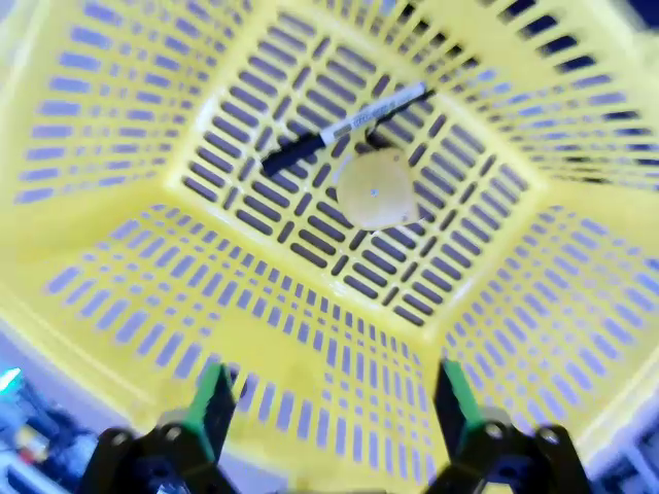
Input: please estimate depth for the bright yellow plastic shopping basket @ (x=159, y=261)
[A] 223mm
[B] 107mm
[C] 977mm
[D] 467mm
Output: [A]
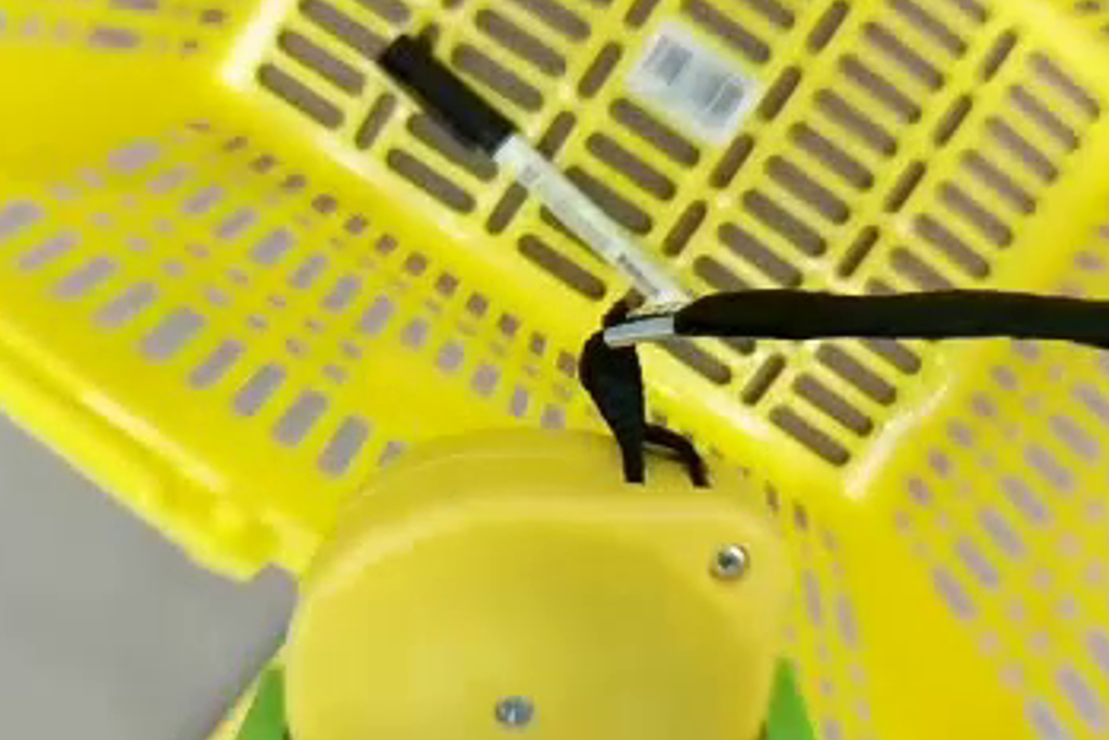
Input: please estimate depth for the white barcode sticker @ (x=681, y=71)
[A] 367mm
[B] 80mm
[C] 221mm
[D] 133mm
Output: [A]
